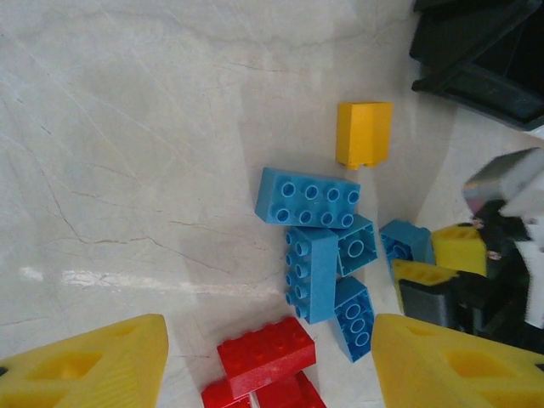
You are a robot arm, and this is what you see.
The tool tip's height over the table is 12 cm.
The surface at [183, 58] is 0 cm above the table.
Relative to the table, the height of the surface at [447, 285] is 7 cm.
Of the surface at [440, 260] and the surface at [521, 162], the surface at [521, 162] is higher.
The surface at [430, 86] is 3 cm above the table.
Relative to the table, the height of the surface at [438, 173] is 0 cm.
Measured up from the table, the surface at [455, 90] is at 4 cm.
